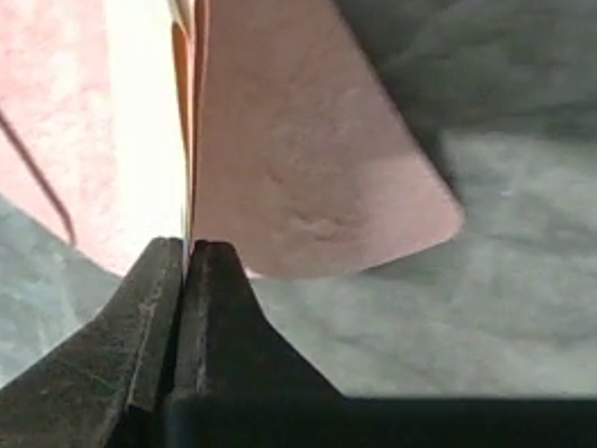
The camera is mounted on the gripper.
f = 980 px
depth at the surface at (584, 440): 3.5 cm
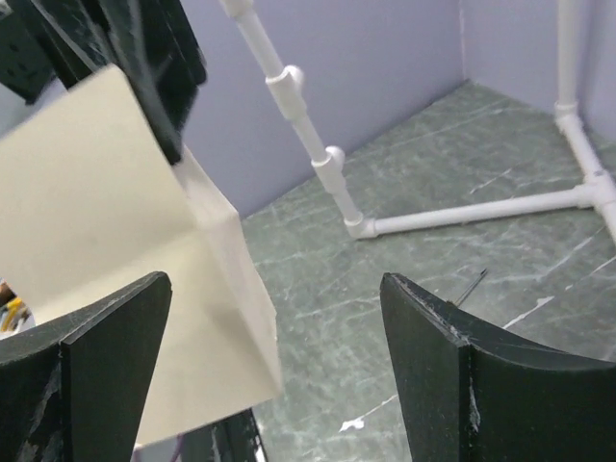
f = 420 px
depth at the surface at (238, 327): 16.4 cm
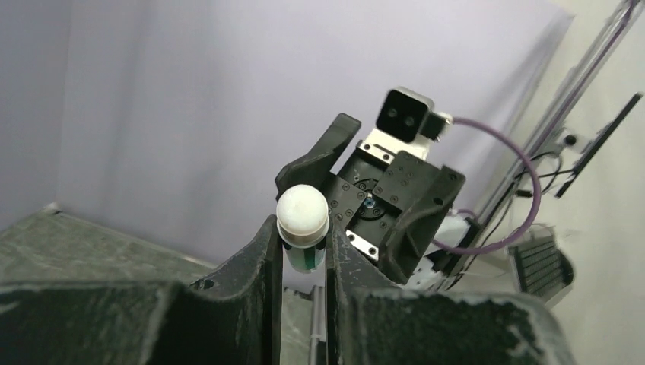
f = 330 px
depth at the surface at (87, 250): 73.2 cm
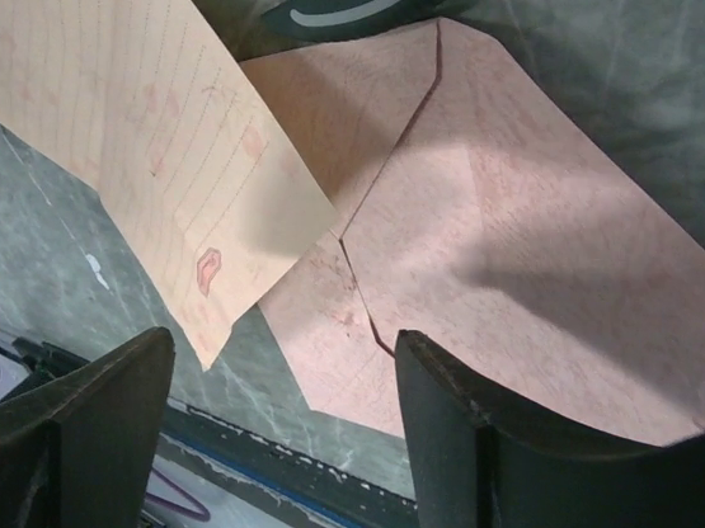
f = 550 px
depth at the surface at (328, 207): 13.0 cm
